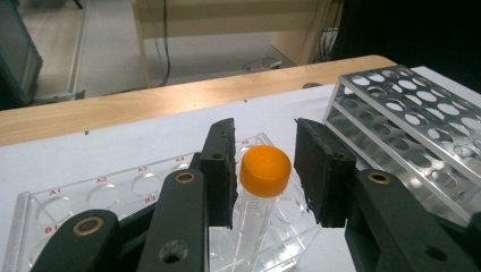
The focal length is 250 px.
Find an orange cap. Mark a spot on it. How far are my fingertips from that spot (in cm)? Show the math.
Where the fingertips would meet: at (262, 140), depth: about 11.2 cm
Orange cap: at (266, 162), depth: about 9.0 cm
Forward = object depth - fingertip depth = 9.0 - 11.2 = -2.2 cm
Right of the fingertips: about -0.1 cm
Down from the fingertips: about 0.8 cm
Distance = sqrt(forward^2 + right^2 + down^2) = sqrt((-2.2)^2 + (-0.1)^2 + 0.8^2) = 2.3 cm
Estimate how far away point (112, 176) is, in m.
0.152
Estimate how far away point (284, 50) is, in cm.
202.0
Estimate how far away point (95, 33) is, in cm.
216.6
